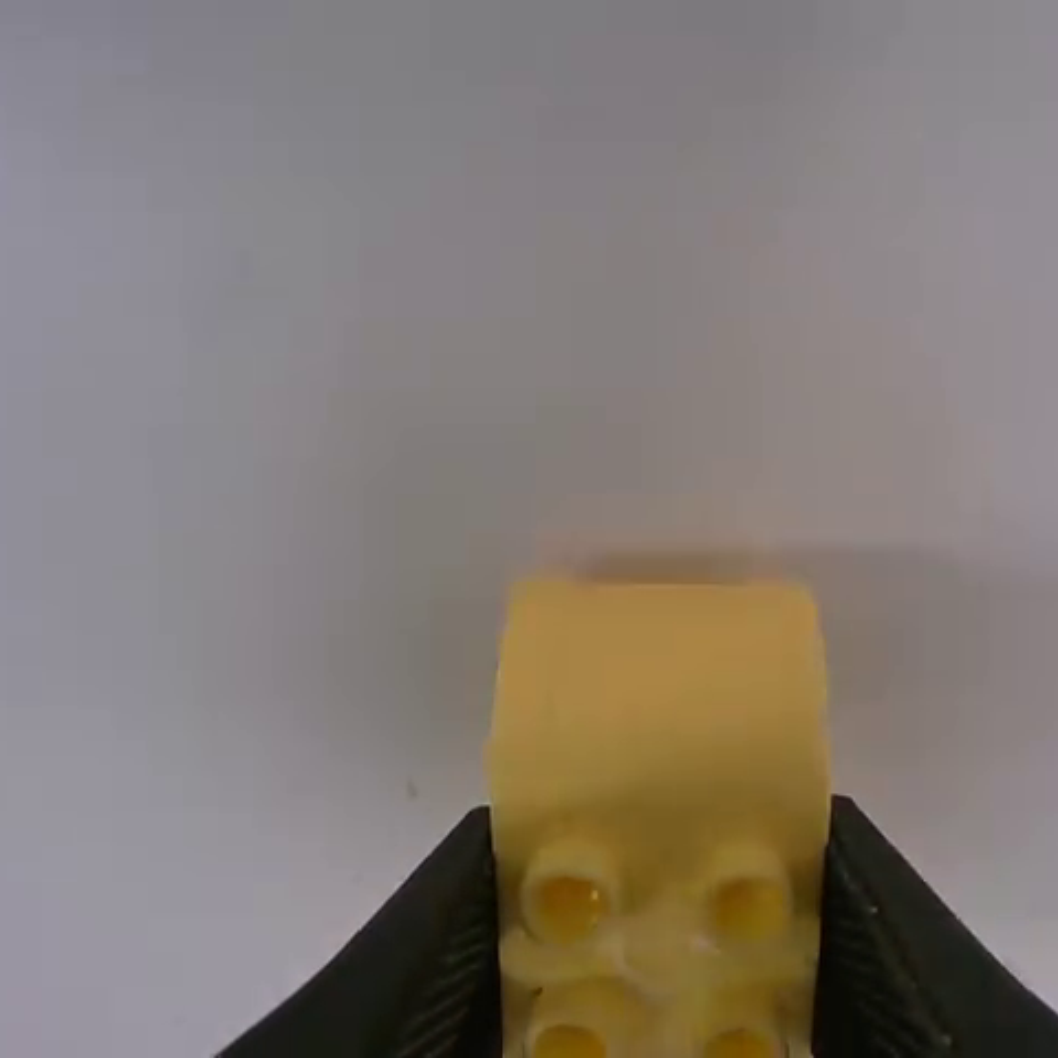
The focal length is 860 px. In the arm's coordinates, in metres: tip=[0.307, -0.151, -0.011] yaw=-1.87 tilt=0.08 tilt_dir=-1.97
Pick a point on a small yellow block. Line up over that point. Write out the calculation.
Small yellow block: at (660, 697)
Spot straight below the gripper: (664, 849)
Gap right in the picture: about 0.000 m
Gap up in the picture: about 0.022 m
Picture right, in the arm's axes = (cos(yaw), sin(yaw)) = (cos(-1.87), sin(-1.87)) = (-0.295, -0.956)
Picture up, in the arm's axes = (-sin(yaw), cos(yaw)) = (0.956, -0.295)
Move = gap right * picture right + gap up * picture up = 0.000 * (-0.295, -0.956) + 0.022 * (0.956, -0.295) = (0.021, -0.006) m
Goal = tip + move = (0.307, -0.151) + (0.021, -0.006) = (0.328, -0.157) m
Distance to move = sqrt(0.021^2 + (-0.006)^2) = 0.022 m
Lined up already (within 0.02 m)? 0.022 >= 0.02, so no
